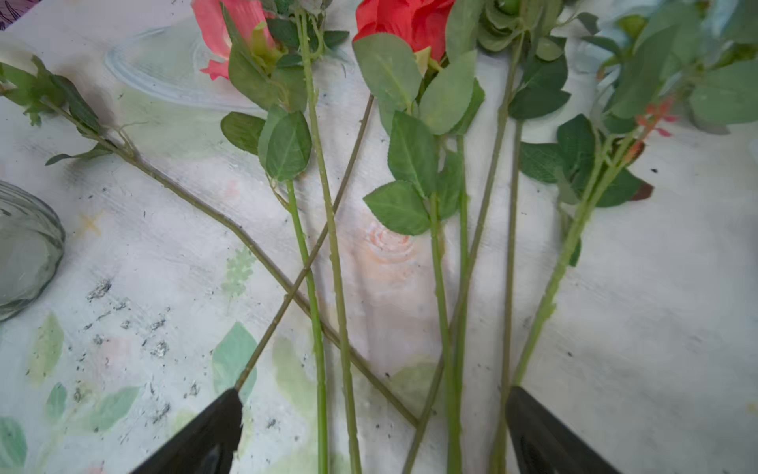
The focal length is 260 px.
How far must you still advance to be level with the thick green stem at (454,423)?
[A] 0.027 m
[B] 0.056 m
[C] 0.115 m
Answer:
[A]
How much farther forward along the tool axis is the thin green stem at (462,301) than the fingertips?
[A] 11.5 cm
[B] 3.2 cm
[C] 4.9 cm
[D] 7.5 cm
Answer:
[D]
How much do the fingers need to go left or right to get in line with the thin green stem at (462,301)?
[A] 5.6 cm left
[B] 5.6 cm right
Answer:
[B]
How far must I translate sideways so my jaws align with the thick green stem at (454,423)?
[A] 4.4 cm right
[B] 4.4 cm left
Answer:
[A]
